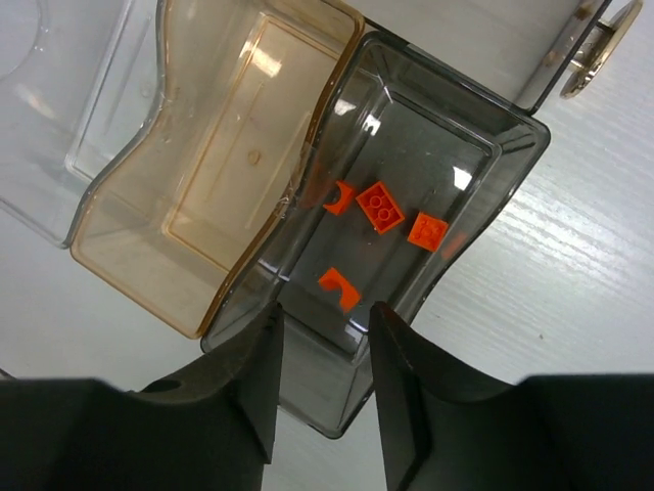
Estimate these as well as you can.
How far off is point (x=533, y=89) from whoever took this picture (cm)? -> The camera is 17.7 centimetres from point (x=533, y=89).
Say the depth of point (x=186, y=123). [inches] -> The depth is 8.5 inches.
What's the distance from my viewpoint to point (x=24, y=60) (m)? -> Its depth is about 0.258 metres.
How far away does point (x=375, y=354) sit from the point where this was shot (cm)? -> Around 12.6 centimetres.
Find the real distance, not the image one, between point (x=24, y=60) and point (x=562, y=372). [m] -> Straight line: 0.379 metres.
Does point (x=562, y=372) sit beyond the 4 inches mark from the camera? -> yes
